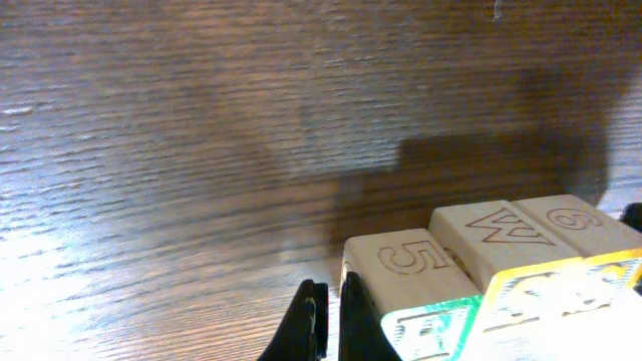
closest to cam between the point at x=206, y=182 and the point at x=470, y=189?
the point at x=206, y=182
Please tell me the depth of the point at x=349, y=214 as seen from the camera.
10.2 centimetres
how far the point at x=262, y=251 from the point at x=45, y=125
6.2 centimetres
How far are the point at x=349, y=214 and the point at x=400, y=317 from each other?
3.3 centimetres
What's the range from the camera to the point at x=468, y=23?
8.2 centimetres
